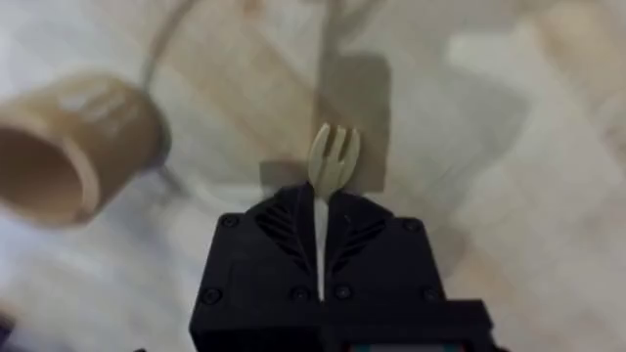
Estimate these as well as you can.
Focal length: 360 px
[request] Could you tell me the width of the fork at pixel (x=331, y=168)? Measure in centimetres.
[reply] 2.6 cm
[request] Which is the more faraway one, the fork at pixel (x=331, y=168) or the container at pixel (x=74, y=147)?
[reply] The fork
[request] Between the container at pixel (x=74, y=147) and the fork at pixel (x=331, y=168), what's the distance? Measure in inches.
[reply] 4.8 in
